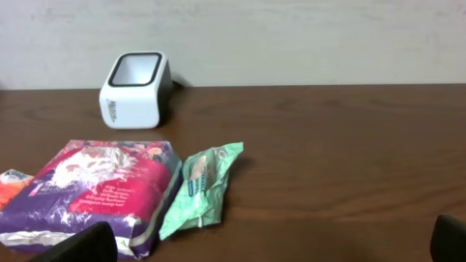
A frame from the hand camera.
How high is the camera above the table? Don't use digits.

two hundred forty-two millimetres

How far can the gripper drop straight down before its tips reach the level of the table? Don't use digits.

one hundred sixty-two millimetres

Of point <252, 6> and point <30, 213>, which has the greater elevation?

point <252, 6>

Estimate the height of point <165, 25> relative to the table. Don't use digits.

one hundred nineteen millimetres

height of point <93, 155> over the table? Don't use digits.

sixty-four millimetres

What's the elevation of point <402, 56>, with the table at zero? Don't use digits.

fifty-three millimetres

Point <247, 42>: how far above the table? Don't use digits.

eighty-five millimetres

